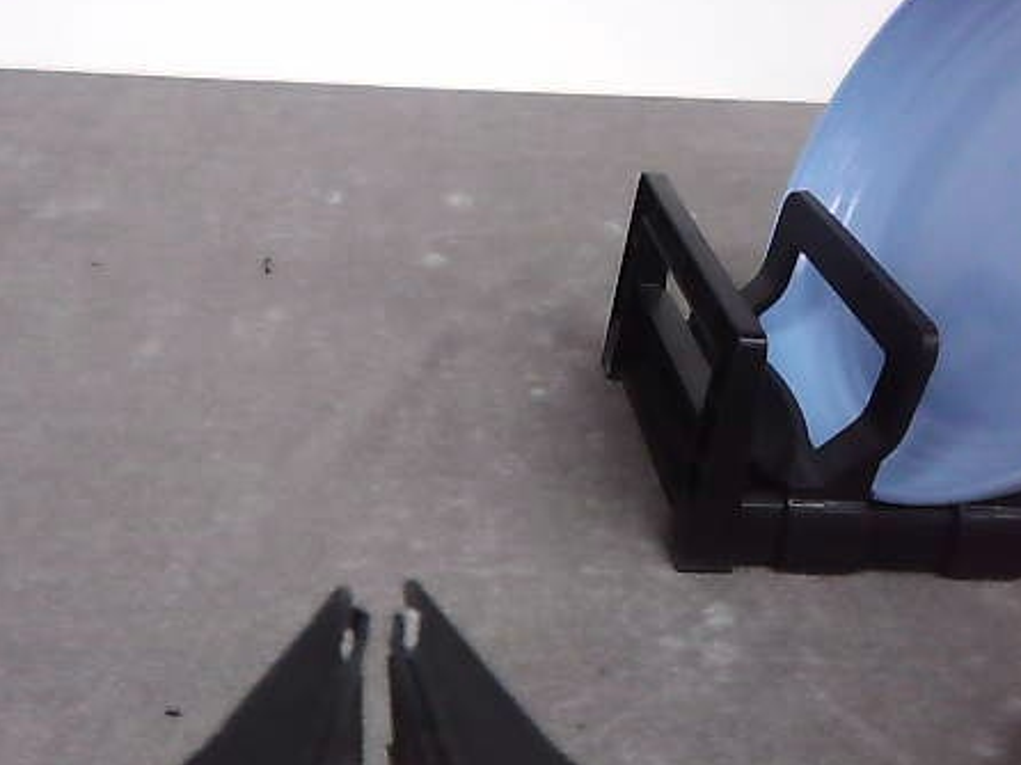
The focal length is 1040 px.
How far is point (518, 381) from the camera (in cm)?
39.8
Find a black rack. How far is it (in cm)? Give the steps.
Position in the image: (763, 498)
Edge pixels: (838, 571), (848, 232)
Apparent span = sqrt((848 - 838)^2 + (571 - 232)^2) = 339 px
Actual span: about 10.6 cm
Depth = focal length * actual span / apparent span = 1040 * 10.6 / 339 = 32.5 cm
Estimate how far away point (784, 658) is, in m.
0.283
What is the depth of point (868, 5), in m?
0.689
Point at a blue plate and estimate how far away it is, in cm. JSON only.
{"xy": [946, 143], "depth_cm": 36.8}
